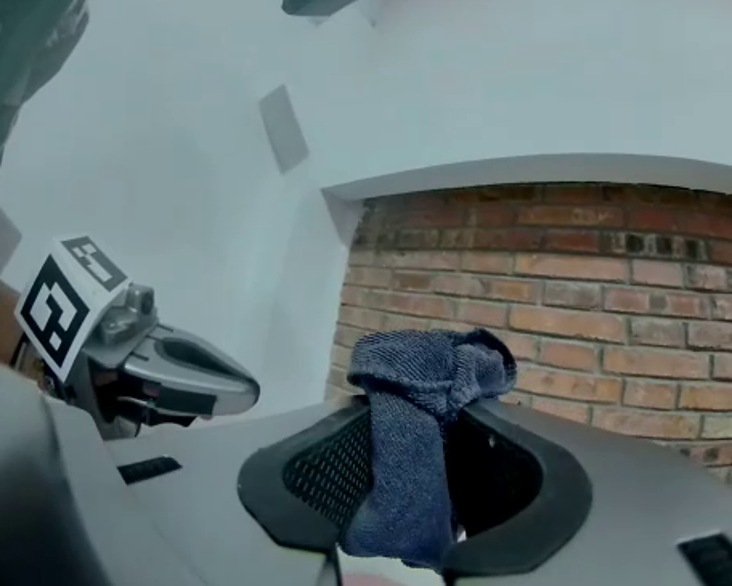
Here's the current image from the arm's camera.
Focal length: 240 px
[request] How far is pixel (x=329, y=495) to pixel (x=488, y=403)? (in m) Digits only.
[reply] 0.071
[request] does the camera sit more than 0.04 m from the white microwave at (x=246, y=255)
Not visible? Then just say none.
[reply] none
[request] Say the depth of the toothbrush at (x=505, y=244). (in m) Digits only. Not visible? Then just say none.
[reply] none
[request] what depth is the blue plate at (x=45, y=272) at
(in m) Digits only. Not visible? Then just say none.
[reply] none
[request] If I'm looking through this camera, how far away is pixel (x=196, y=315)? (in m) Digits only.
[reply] 0.521
